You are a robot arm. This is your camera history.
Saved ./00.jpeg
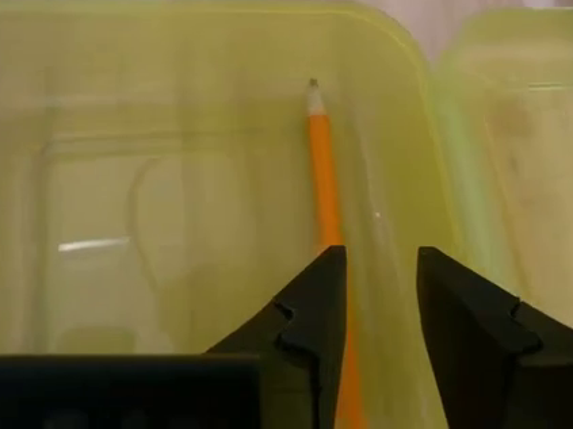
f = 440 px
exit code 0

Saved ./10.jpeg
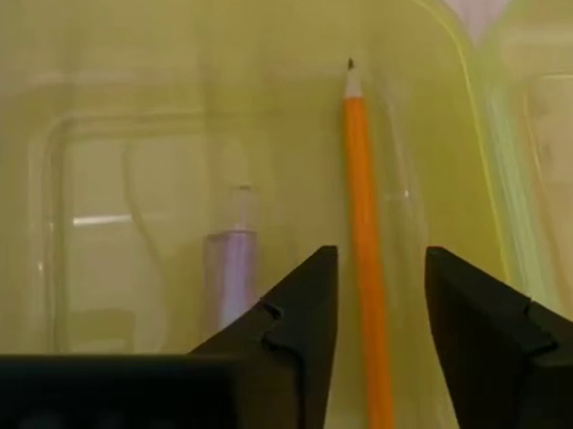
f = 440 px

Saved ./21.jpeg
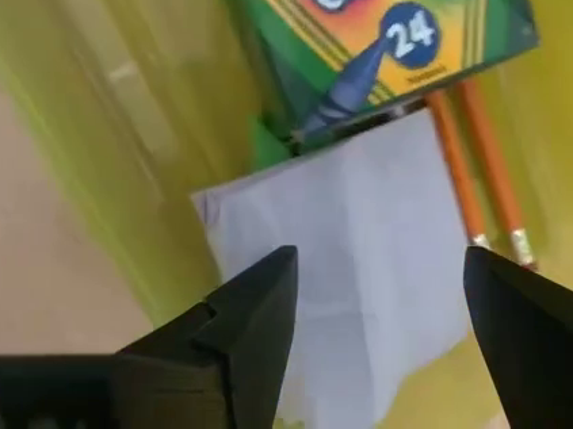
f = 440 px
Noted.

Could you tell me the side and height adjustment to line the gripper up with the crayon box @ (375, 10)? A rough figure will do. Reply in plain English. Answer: The end effector points straight at the crayon box @ (375, 10) after shifting 0 centimetres to the left and 6 centimetres up.
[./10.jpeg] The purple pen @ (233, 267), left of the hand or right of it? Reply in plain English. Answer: The lateral correction needed for the purple pen @ (233, 267) is to the left.
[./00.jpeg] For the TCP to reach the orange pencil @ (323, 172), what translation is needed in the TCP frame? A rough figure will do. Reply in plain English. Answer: The TCP reaches the orange pencil @ (323, 172) after a tool-frame translation of 2 centimetres to the left, 1 centimetre up and 4 centimetres forward.
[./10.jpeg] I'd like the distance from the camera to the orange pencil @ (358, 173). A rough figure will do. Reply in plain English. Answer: The camera is separated from the orange pencil @ (358, 173) by 13 centimetres.
